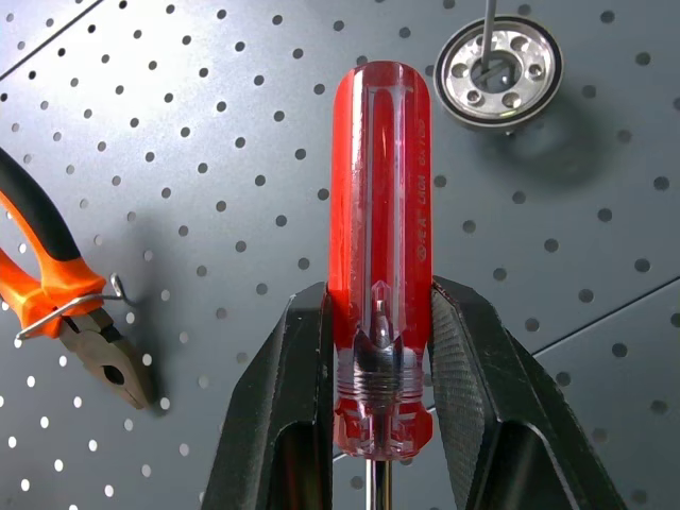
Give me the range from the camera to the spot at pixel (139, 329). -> Its depth is about 225 millimeters.
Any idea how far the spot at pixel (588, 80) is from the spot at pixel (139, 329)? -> That's roughly 251 millimeters.
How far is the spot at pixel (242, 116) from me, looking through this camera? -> The spot at pixel (242, 116) sits about 222 millimeters away.
